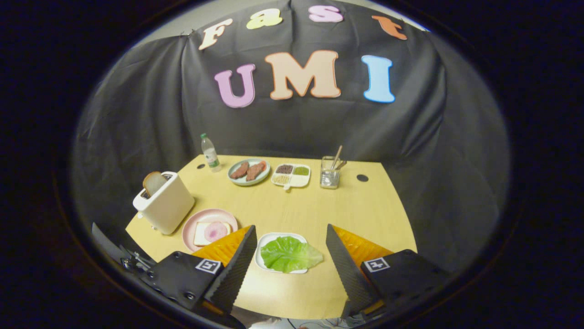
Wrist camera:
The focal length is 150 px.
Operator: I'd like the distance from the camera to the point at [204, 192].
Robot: about 58.0 cm
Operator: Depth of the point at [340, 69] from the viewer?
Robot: about 53.4 cm
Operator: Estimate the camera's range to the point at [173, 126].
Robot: about 75.9 cm
